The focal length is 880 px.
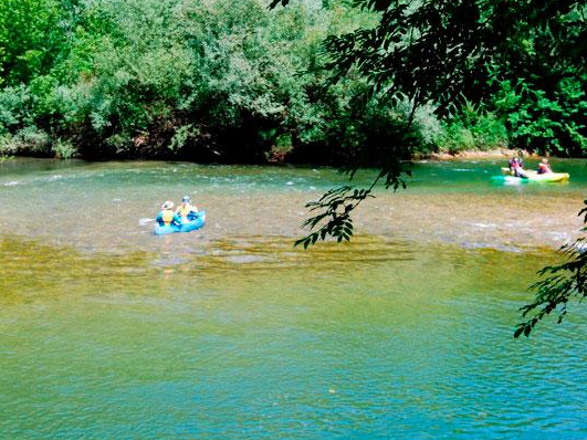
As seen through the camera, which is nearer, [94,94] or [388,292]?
[388,292]

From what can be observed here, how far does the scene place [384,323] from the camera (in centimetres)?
1541

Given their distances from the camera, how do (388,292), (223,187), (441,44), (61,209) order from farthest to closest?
(223,187) > (61,209) > (388,292) > (441,44)

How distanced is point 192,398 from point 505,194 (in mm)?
23650

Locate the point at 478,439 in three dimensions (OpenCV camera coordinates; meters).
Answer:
(2.16, 2.58, 10.82)

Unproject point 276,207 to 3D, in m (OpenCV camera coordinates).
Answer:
(-0.56, -0.42, 28.87)

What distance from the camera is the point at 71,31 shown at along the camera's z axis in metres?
61.7

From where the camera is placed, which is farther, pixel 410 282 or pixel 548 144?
pixel 548 144

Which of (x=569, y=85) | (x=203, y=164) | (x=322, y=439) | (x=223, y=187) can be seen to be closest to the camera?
(x=569, y=85)

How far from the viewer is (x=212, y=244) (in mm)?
22132

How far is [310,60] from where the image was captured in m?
43.1

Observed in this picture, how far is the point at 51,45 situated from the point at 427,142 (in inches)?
1063

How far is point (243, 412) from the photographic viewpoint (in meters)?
11.4

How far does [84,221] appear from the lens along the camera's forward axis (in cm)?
2543

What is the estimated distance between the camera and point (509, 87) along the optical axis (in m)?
6.07

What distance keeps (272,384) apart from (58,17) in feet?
168

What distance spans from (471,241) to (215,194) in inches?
465

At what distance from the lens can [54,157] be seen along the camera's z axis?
50.3m

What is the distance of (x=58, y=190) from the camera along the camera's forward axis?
1295 inches

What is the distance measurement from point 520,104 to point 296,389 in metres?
6.80

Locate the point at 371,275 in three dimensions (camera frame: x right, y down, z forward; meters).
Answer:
(1.64, 1.17, 19.01)

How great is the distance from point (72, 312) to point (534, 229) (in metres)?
14.2

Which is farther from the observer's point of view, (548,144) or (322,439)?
(548,144)
